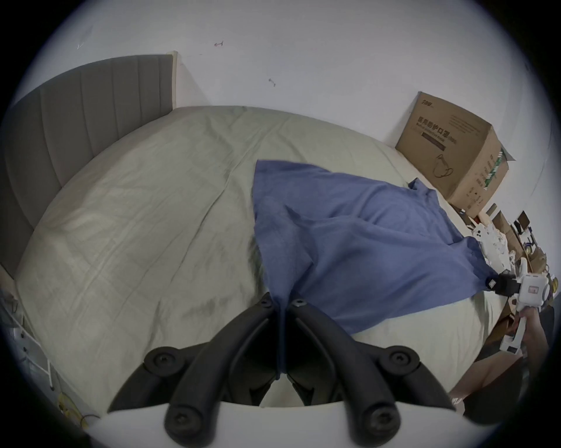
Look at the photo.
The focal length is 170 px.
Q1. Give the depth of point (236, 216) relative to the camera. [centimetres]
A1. Around 22.5 centimetres.

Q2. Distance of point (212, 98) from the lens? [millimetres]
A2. Estimated at 741 millimetres.

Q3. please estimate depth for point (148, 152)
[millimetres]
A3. It's 312 millimetres away.

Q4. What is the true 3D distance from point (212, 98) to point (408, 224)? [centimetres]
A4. Somewhere around 110.0 centimetres.

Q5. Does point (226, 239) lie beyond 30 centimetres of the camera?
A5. no

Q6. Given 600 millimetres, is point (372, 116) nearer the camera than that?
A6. no

